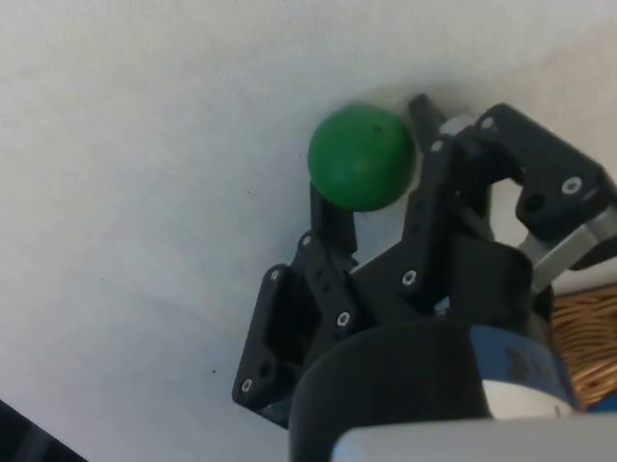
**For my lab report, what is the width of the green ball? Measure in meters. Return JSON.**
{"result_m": 0.042}

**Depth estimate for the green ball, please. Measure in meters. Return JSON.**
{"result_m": 0.218}

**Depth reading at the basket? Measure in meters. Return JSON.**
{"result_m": 0.286}

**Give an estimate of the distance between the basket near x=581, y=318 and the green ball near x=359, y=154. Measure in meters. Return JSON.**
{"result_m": 0.149}

